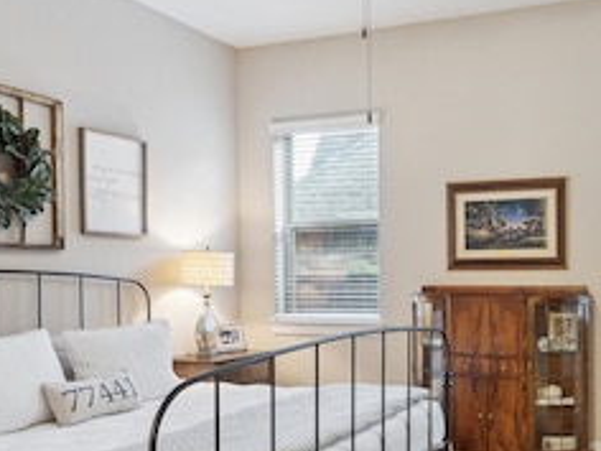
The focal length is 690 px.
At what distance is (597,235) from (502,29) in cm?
144

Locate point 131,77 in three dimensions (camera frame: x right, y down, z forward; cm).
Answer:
(-94, -85, 462)

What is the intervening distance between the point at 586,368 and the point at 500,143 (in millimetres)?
1516

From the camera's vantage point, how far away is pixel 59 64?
422 centimetres

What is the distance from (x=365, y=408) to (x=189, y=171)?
2550mm

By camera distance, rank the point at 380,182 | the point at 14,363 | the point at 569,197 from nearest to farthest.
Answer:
1. the point at 14,363
2. the point at 569,197
3. the point at 380,182

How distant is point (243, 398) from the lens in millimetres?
3341

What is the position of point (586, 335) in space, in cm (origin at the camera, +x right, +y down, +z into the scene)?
(168, 63, 376)

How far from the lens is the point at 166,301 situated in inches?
186

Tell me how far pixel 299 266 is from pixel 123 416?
2.16 metres

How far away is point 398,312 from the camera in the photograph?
4645 mm

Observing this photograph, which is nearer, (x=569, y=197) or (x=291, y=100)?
(x=569, y=197)

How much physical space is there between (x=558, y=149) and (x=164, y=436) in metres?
2.87

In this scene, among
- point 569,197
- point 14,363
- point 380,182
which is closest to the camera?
point 14,363

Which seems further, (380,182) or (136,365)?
(380,182)

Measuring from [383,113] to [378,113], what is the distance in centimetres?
4

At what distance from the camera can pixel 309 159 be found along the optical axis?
5154 millimetres

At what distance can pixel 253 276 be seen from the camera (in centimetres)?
530

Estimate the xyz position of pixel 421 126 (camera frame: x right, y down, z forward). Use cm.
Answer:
(83, -65, 463)

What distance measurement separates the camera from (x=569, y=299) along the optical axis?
148 inches

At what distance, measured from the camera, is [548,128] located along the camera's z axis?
4156mm

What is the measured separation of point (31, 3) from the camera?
4.10 meters
